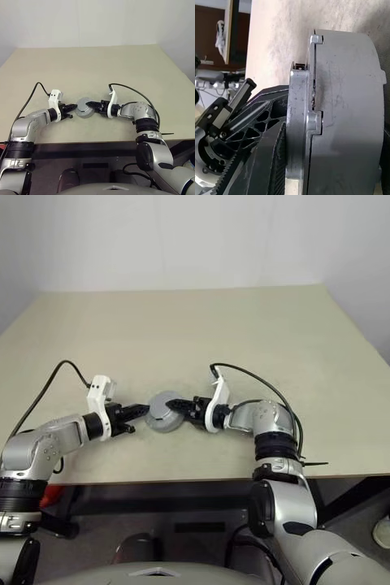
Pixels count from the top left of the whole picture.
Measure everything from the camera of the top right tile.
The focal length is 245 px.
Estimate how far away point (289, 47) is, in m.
0.301
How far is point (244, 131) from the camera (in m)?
0.150
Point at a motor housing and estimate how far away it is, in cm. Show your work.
Location: (346, 131)
Endpoints: (287, 125), (383, 129)
Apparent size = sqrt((383 - 287)^2 + (129 - 125)^2) = 96 px
Physical size: about 3.2 cm
Depth = focal length * physical size / apparent size = 245 * 3.2 / 96 = 8.2 cm
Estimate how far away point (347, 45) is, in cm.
9.2
